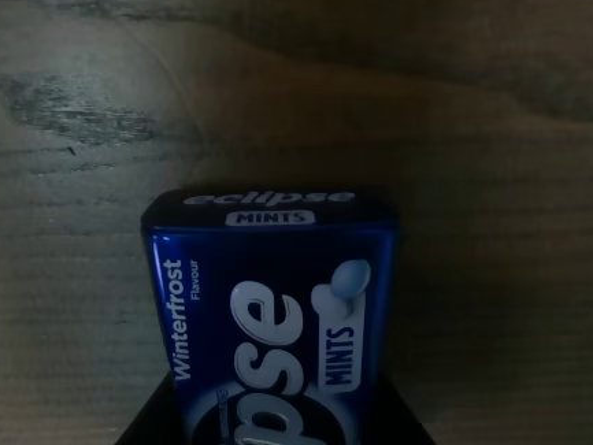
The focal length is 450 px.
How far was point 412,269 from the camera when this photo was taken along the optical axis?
94 mm

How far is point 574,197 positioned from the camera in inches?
3.55

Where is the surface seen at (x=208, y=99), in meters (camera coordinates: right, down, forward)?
(-0.016, -0.023, 0.082)

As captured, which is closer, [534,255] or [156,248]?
[156,248]

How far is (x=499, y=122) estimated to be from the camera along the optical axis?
0.280 feet

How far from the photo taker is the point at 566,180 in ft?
0.292

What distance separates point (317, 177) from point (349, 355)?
0.034 m

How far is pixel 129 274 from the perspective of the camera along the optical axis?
0.305ft

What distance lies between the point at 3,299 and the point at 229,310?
56 millimetres

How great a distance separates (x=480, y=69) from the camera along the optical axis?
0.269 ft

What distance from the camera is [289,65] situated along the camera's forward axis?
3.19 inches

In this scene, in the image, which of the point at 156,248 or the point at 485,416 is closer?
the point at 156,248

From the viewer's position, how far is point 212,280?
7.1 centimetres

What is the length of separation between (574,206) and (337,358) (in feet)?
0.190

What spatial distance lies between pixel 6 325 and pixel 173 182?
0.051 meters

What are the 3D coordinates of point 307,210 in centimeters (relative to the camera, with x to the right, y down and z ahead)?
(0.2, -0.2, 7.6)

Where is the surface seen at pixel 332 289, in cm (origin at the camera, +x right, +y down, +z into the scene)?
(0.6, 1.1, 7.1)

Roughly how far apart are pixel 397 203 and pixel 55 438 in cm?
9.8

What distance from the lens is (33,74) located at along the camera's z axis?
80 millimetres

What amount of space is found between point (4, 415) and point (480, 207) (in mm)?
118

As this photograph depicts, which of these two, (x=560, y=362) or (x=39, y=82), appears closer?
(x=39, y=82)
